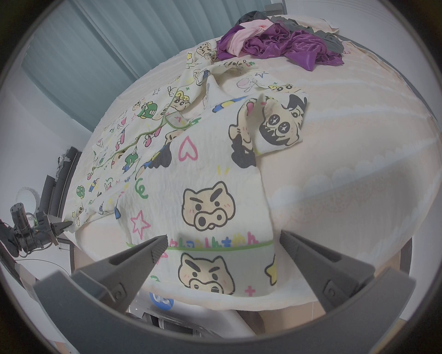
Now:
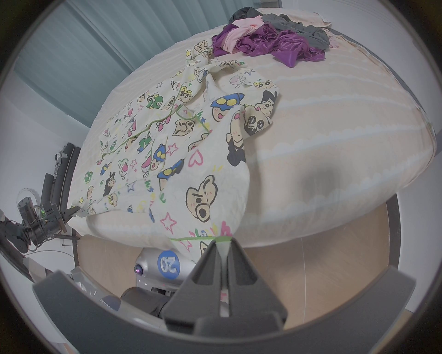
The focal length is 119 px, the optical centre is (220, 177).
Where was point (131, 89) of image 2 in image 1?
[131, 96]
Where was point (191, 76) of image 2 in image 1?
[190, 79]
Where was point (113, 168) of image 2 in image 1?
[99, 187]
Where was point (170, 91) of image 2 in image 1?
[165, 98]
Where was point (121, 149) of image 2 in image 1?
[108, 164]
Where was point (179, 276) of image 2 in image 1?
[172, 309]
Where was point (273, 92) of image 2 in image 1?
[302, 98]
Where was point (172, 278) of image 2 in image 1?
[165, 309]
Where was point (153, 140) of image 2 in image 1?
[139, 157]
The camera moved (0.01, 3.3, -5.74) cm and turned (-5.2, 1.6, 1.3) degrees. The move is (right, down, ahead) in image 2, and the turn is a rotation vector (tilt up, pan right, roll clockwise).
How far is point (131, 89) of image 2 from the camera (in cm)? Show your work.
Same point in image 1: (131, 96)
Lens distortion: too large to triangulate
Depth by eye ≈ 47.3 cm
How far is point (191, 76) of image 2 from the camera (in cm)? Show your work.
Same point in image 1: (190, 79)
Lens distortion: too large to triangulate
Depth by eye ≈ 22.9 cm
